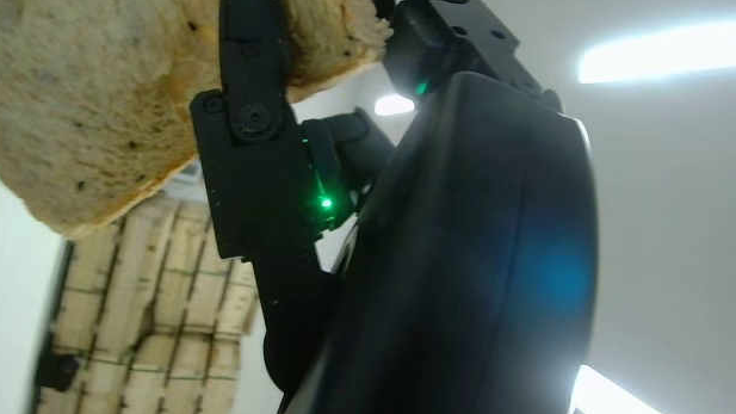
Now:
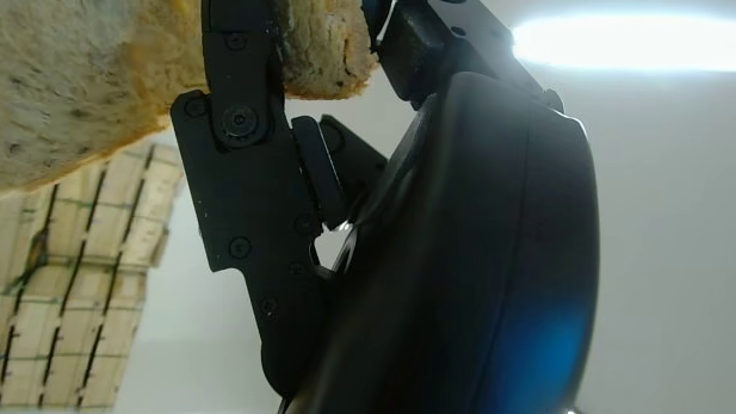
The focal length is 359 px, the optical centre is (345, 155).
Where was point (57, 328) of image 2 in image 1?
[162, 399]
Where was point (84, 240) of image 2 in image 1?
[185, 309]
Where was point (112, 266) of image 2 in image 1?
[209, 335]
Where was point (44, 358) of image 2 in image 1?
out of view
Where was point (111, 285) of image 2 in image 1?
[209, 354]
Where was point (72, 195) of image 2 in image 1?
[177, 264]
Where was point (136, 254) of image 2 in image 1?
[230, 322]
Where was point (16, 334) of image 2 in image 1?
[125, 405]
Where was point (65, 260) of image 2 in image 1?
[169, 330]
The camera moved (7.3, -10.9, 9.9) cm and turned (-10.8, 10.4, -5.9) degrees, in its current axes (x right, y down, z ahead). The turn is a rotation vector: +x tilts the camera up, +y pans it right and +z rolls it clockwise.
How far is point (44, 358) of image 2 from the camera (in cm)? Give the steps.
Match in image 1: out of view, so can't triangulate
Estimated depth: about 283.1 cm
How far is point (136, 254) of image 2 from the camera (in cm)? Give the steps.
Match in image 1: (230, 322)
Lens distortion: small
Corrected for the turn = (230, 322) rotated by (10.8, -10.4, 5.9) degrees = (149, 239)
Parallax in y = 239 - 254 = -15 px
Pixels from centre = 239 - 155 = 84 px
Depth = (focal length * move down - pixels from centre * move ahead) / parallax = (359 * (-10.9) - 84 * 9.9) / (-15) = (-3913.1 - 831.6) / (-15) = -4744.7 / (-15) = 316.3 cm
